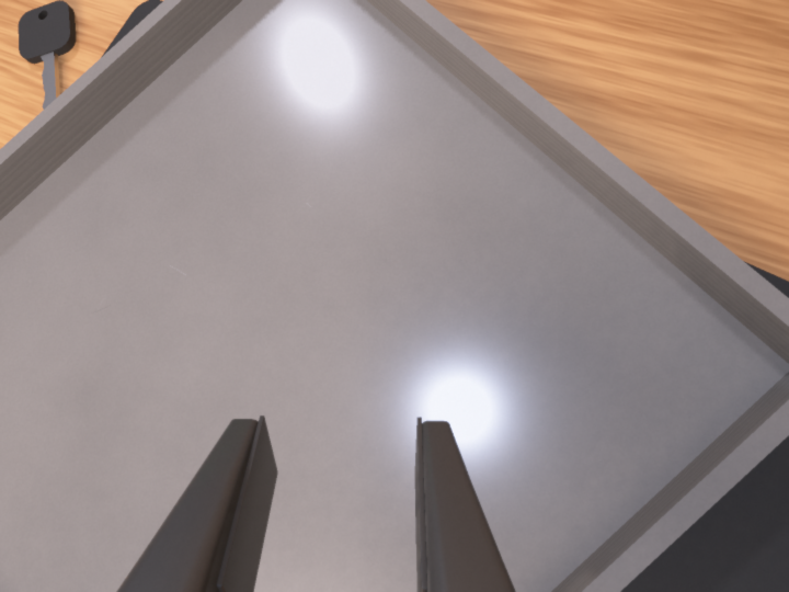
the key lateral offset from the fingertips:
Left: 12 cm
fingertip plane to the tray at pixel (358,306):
6 cm
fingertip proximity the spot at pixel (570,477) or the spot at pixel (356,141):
The spot at pixel (570,477)
